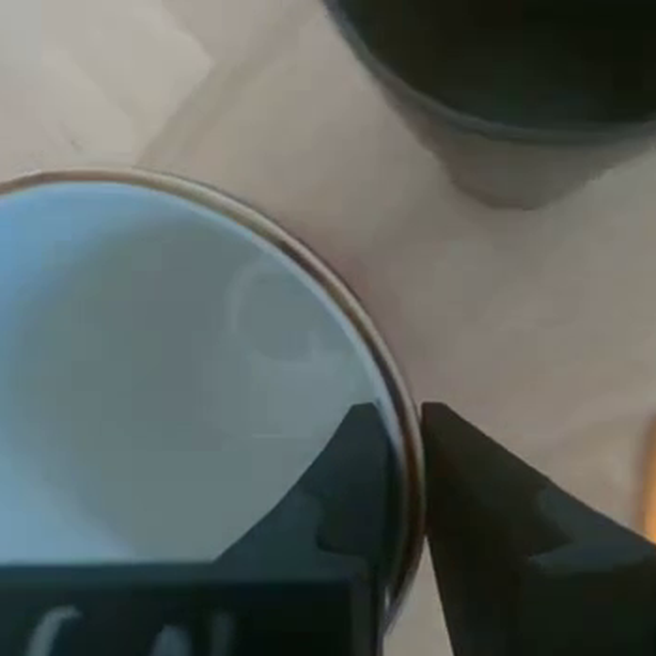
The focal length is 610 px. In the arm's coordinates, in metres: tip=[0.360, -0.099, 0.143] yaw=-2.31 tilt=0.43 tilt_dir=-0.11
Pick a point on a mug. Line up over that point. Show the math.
Mug: pixel (109, 354)
Going straight down, the gripper lands at: (454, 384)
Error right in the picture ≈ -0.063 m
Error up in the picture ≈ 0.014 m
Picture right, in the arm's axes = (cos(yaw), sin(yaw)) = (cos(-2.31), sin(-2.31)) = (-0.674, -0.739)
Picture up, in the arm's axes = (-sin(yaw), cos(yaw)) = (0.739, -0.674)
Move = error right · picture right + error up · picture up = -0.063 · (-0.674, -0.739) + 0.014 · (0.739, -0.674) = (0.053, 0.037) m
Goal = tip + move = (0.360, -0.099) + (0.053, 0.037) = (0.413, -0.062) m
Length of the move = √(0.053² + 0.037²) = 0.065 m
Lined up already (within 0.02 m)? 0.065 ≥ 0.02, so no
